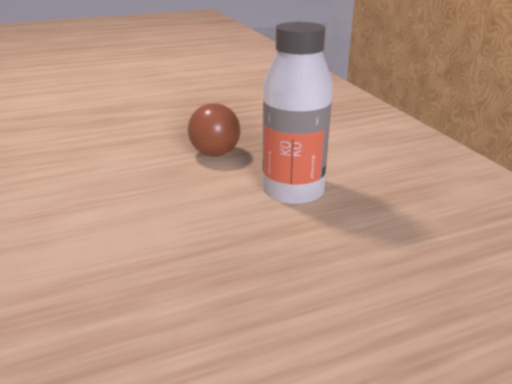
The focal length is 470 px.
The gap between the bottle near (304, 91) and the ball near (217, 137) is 3.8 cm.
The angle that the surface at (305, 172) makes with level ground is 90 degrees.
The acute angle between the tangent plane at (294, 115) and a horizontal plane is 90 degrees.
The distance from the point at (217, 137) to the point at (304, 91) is 9.8 cm.
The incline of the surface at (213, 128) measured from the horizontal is 63 degrees.
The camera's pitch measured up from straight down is 59 degrees.
